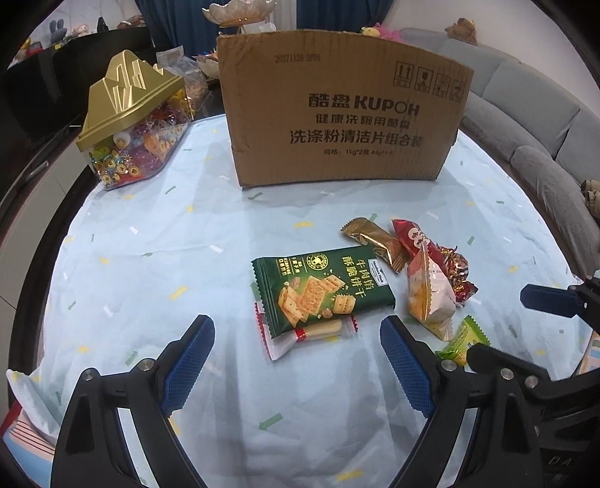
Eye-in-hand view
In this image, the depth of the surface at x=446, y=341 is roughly 13.2 cm.
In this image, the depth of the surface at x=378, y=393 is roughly 11.7 cm.
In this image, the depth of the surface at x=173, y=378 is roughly 6.6 cm.
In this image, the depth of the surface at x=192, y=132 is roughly 32.6 cm.
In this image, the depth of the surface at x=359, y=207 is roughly 20.8 cm.
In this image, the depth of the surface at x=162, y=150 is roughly 25.7 cm.
